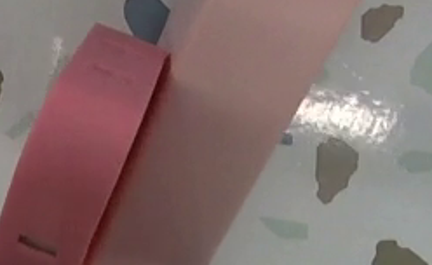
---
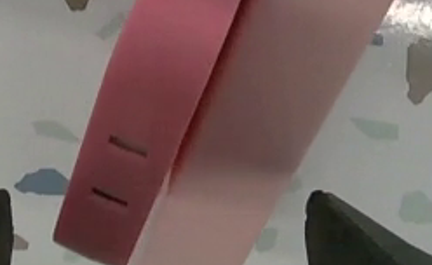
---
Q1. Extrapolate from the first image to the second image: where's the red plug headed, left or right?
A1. Right

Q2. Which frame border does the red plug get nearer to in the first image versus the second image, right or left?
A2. Left

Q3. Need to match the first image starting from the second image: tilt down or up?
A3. Up

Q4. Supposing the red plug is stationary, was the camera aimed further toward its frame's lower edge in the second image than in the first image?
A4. Yes

